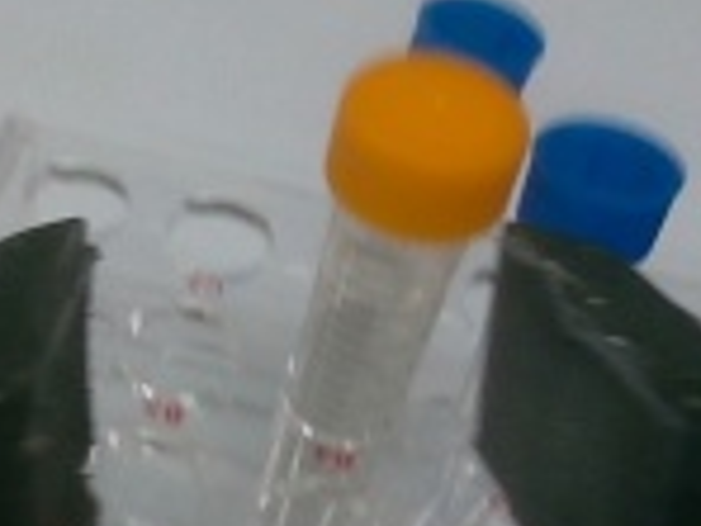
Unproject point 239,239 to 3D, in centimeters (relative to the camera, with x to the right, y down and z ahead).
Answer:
(-1.9, -0.4, 16.7)

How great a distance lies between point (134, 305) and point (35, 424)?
84 mm

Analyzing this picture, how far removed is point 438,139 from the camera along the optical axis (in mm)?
110

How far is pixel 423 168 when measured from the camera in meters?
0.108

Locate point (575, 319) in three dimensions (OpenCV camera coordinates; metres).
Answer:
(0.017, 0.004, 0.085)

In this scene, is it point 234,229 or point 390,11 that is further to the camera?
point 390,11

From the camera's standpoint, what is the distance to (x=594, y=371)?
0.081 metres

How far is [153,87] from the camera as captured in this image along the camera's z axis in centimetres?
29.6

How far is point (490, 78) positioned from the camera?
11.8cm

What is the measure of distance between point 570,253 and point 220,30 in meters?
0.236

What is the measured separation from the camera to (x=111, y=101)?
0.946ft

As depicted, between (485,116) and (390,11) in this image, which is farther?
(390,11)

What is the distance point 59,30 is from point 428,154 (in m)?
0.228

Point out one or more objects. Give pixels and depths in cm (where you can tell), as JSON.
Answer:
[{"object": "clear rack", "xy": [120, 371]}, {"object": "orange-capped tube", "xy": [381, 305], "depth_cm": 11.3}]

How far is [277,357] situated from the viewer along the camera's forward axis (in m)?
0.151

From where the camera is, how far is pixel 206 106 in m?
0.295
